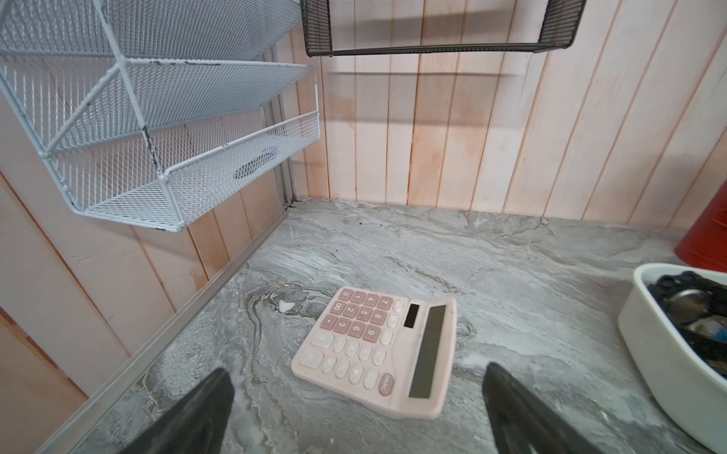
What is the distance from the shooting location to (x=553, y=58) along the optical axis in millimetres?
416

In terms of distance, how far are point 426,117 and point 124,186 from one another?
46.8 cm

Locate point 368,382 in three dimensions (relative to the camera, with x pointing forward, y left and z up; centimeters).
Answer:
(21.4, -1.0, -11.8)

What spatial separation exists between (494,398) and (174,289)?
1.280 ft

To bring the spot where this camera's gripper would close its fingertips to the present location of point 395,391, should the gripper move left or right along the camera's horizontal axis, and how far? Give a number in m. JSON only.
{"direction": "right", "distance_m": 0.031}

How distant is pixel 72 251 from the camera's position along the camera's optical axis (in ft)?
0.79

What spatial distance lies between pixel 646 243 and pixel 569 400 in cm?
35.0

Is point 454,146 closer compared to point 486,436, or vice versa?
point 486,436

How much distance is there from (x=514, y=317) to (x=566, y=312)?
6.3 centimetres

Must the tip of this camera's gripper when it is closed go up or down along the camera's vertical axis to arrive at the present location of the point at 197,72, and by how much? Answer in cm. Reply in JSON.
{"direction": "up", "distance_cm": 17.0}

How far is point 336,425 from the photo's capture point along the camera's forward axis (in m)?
0.21

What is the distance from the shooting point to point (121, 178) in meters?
0.26

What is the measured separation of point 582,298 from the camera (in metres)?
0.32

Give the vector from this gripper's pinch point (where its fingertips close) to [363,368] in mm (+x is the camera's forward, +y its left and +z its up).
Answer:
(128, -5, -61)

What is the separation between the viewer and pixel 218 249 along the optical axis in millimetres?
413

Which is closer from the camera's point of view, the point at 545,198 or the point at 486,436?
the point at 486,436

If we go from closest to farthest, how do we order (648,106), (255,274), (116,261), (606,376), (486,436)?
(486,436) < (606,376) < (116,261) < (255,274) < (648,106)

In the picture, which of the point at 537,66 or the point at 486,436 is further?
the point at 537,66

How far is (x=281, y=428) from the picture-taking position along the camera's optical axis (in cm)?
20.9

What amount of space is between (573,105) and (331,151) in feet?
1.46

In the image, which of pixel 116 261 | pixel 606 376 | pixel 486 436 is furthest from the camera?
pixel 116 261

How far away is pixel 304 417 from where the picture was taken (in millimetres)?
215

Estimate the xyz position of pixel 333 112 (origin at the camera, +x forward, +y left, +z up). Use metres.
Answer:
(0.516, 0.048, 0.227)

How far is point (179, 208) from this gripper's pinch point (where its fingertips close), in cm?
18.1

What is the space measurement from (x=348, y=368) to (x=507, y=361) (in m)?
0.16

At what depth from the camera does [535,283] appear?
339 mm

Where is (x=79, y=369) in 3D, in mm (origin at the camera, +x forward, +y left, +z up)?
(250, 274, -127)
